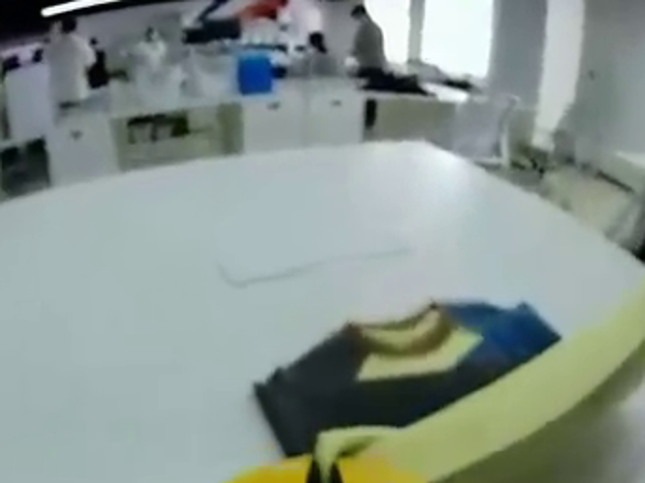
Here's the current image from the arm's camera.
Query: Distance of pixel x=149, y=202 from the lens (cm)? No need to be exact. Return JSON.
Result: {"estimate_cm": 77}
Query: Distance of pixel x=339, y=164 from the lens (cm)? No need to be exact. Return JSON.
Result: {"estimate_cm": 99}
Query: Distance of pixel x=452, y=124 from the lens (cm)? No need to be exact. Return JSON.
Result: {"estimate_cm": 259}
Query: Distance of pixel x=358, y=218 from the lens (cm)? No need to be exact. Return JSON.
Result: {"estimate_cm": 70}
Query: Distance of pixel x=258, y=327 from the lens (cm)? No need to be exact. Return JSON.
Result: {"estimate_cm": 44}
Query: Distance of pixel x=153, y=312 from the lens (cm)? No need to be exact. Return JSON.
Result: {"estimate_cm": 46}
